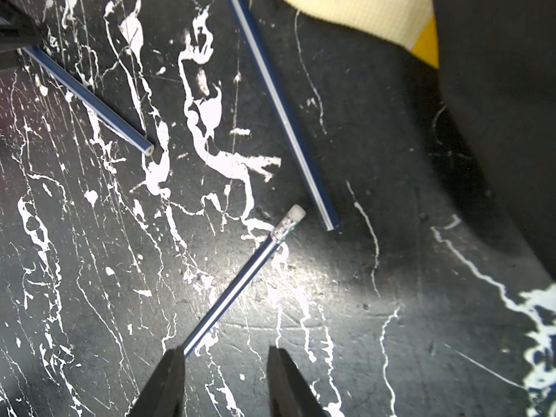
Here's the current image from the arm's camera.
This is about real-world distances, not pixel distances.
[INFO] the spot at x=304, y=358 to the spot at x=261, y=287 straight line: 0.044 m
[INFO] the spot at x=385, y=280 to the spot at x=437, y=288 straight line: 0.020 m
[INFO] the spot at x=439, y=203 to the spot at x=551, y=10 straight line: 0.063 m
[INFO] the spot at x=385, y=280 camera depth: 0.139 m
